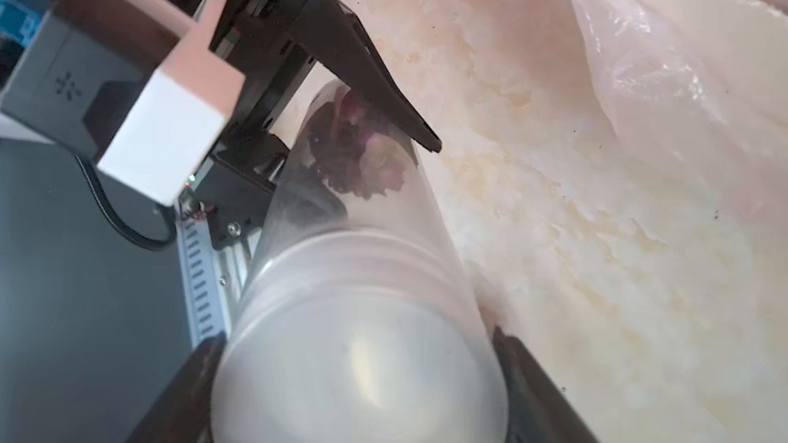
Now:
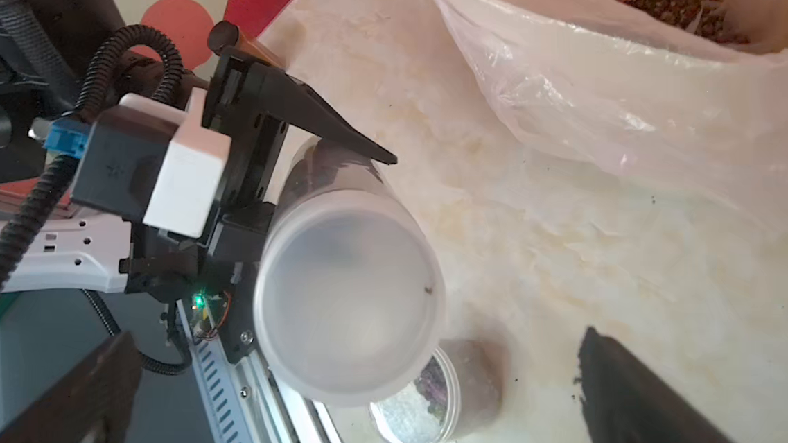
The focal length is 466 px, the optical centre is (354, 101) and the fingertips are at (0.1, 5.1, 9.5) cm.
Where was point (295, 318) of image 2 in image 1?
[276, 424]
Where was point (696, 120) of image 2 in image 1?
out of view
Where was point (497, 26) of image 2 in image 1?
out of view
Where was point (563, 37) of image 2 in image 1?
[755, 28]
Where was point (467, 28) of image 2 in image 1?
out of view
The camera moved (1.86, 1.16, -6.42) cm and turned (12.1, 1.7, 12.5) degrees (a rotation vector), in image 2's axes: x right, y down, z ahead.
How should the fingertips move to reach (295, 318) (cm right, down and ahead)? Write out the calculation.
Match in image 1: (276, 424)
Lens distortion: small
Without the rotation = (276, 424) rotated by (-12.1, -1.7, -12.5) degrees = (343, 613)
Parallax in y = 613 - 318 = 295 px
Pixels from centre = 613 - 101 = 512 px
Depth = (focal length * move down - pixels from centre * move ahead) / parallax = (466 * 1.16 - 512 * (-6.42)) / 295 = (540.56 - (-3287.04)) / 295 = 3827.6 / 295 = 13.0 cm
Right of the camera: about -1.7 cm
Down from the camera: about 5.7 cm
From the fingertips = (right, down, depth) - fingertips = (-1.7, 5.7, 13.0) - (0.1, 5.1, 9.5) = (-1.8, 0.6, 3.5) cm
If I closed now, would that point be between the fingertips? no
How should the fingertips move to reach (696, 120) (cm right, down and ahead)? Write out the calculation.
Match in image 1: out of view, so can't triangulate
Depth by eye: about 19.7 cm
Right of the camera = (x - centre x) * depth / focal length = (696 - 354) * 19.7 / 466 = 14.5 cm
Down from the camera = (y - centre y) * depth / focal length = (120 - 101) * 19.7 / 466 = 0.8 cm
From the fingertips = (right, down, depth) - fingertips = (14.5, 0.8, 19.7) - (0.1, 5.1, 9.5) = (14.4, -4.3, 10.2) cm
If I closed now, would that point be between the fingertips? no
